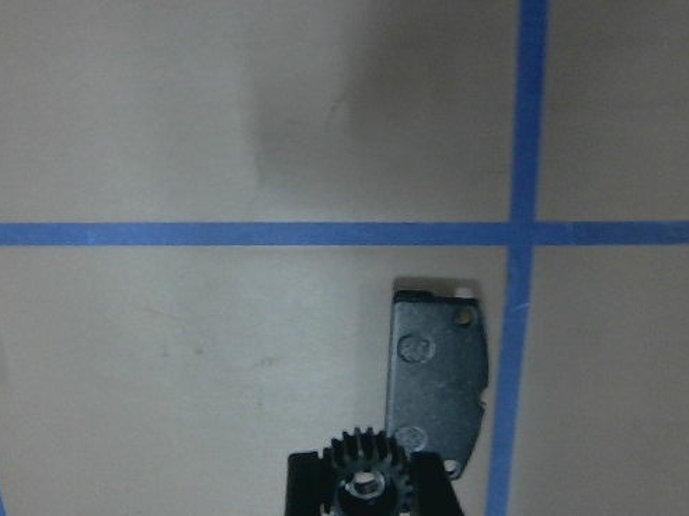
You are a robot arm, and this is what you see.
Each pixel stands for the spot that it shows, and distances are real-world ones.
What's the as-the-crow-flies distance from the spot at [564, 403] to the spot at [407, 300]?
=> That's roughly 8.8 centimetres.
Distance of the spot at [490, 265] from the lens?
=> Roughly 26.0 centimetres from the viewpoint.
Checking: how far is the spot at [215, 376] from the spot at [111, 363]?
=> It's about 4.5 centimetres.
